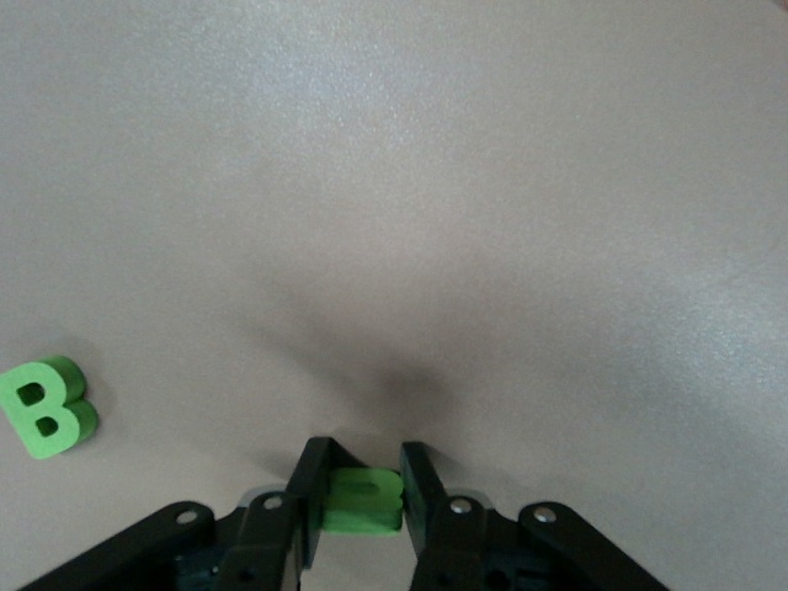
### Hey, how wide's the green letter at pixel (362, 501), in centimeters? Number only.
2.3

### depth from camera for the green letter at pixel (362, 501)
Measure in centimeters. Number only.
13.9

